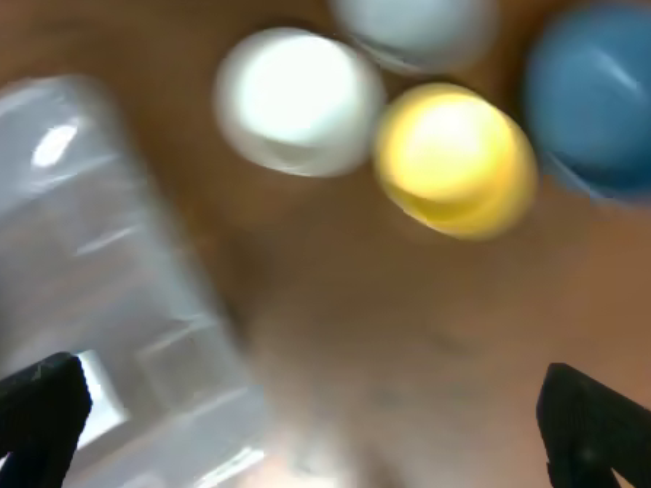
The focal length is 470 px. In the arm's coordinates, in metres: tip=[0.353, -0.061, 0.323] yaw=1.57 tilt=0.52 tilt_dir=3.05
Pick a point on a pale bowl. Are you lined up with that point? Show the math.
Pale bowl: pixel (411, 8)
Spot straight below the gripper: (289, 296)
Offset right in the image ≈ 0.114 m
Offset up in the image ≈ 0.269 m
Image right, in the arm's axes = (cos(yaw), sin(yaw)) = (cos(1.57), sin(1.57)) = (0.001, 1.000)
Image up, in the arm's axes = (-sin(yaw), cos(yaw)) = (-1.000, 0.001)
Move = offset right * image right + offset up * image up = 0.114 * (0.001, 1.000) + 0.269 * (-1.000, 0.001) = (-0.269, 0.114) m
Goal = tip + move = (0.353, -0.061) + (-0.269, 0.114) = (0.084, 0.053) m
Length of the move = sqrt((-0.269)^2 + 0.114^2) = 0.292 m
Lined up (within 0.02 m)? 0.292 >= 0.02, so no
